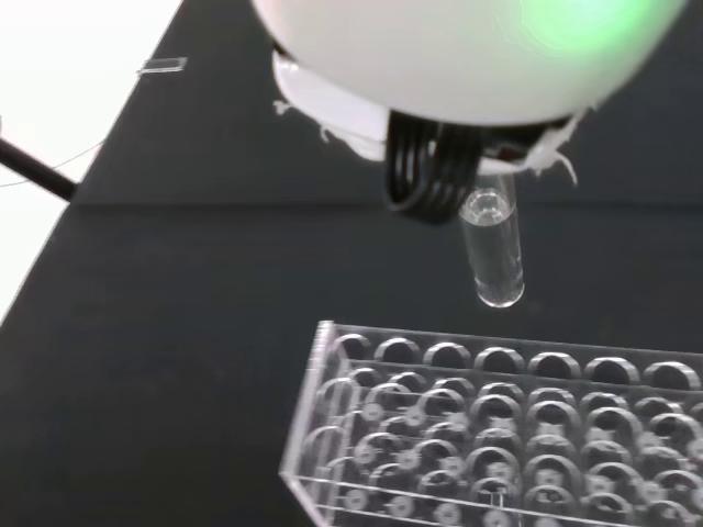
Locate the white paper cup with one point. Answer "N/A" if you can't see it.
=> N/A
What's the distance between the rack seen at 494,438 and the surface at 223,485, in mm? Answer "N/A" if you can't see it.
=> Best guess: 149 millimeters.
